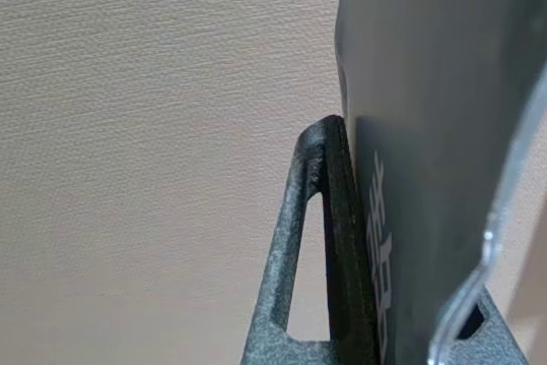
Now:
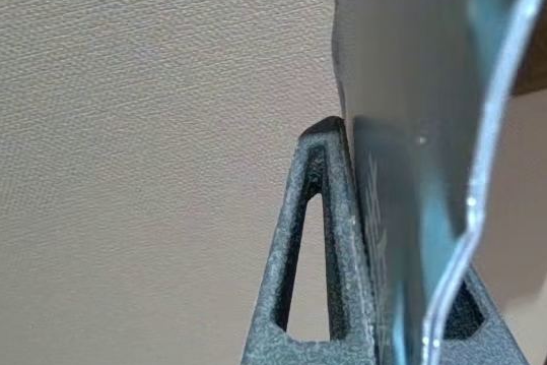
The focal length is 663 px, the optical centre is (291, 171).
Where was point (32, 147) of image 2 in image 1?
[243, 110]
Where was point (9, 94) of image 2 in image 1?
[240, 54]
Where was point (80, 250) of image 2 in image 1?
[251, 219]
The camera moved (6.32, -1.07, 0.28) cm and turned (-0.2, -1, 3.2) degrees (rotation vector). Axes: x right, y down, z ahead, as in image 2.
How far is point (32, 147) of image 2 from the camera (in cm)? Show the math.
Match in image 1: (243, 110)
Lens distortion: small
Without the rotation = (243, 110) rotated by (0.2, 1, -3.2) degrees = (251, 110)
Shift in x = 251 − 32 = 219 px
Pixels from centre = 251 − 291 = -40 px
Depth = (focal length × move right − pixels from centre × move ahead) / shift = (663 × 6.32 − (-40) × 0.28) / 219 = (4190.16 − (-11.2)) / 219 = 4201.36 / 219 = 19.2 cm
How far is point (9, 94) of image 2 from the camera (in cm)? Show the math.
Match in image 1: (240, 54)
Lens distortion: small
Without the rotation = (240, 54) rotated by (0.2, 1, -3.2) degrees = (245, 54)
Shift in x = 245 − 9 = 236 px
Pixels from centre = 245 − 291 = -46 px
Depth = (focal length × move right − pixels from centre × move ahead) / shift = (663 × 6.32 − (-46) × 0.28) / 236 = (4190.16 − (-12.88)) / 236 = 4203.04 / 236 = 17.8 cm
